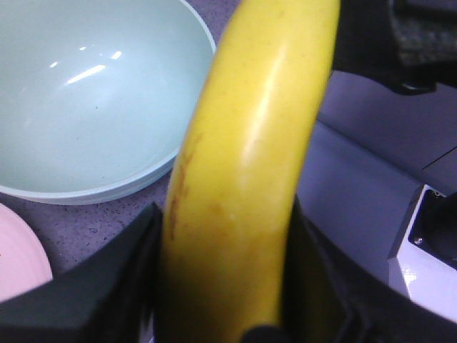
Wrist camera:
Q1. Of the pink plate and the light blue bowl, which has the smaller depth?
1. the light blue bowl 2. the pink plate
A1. 2. the pink plate

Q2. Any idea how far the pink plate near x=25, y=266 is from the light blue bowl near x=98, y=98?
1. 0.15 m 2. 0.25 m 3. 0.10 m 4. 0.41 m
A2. 1. 0.15 m

